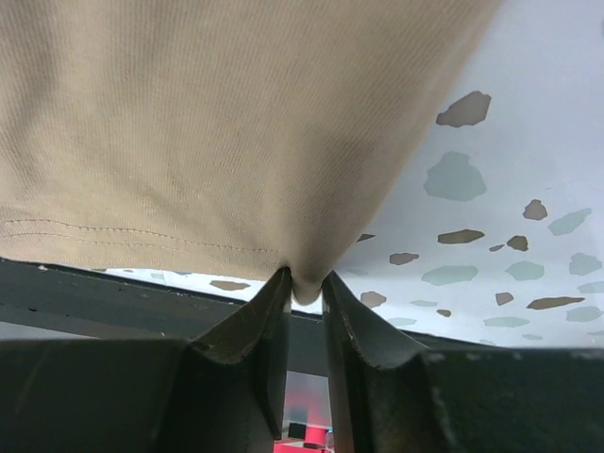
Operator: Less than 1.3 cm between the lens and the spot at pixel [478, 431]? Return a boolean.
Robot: false
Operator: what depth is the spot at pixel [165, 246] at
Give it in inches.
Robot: About 5 in.
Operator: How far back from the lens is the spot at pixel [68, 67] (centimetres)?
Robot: Looks like 8 cm.
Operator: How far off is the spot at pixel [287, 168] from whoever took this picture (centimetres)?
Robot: It's 10 cm away.
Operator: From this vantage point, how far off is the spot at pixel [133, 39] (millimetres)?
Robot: Somewhere near 71 mm.
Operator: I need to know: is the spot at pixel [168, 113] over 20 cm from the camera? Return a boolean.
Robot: false
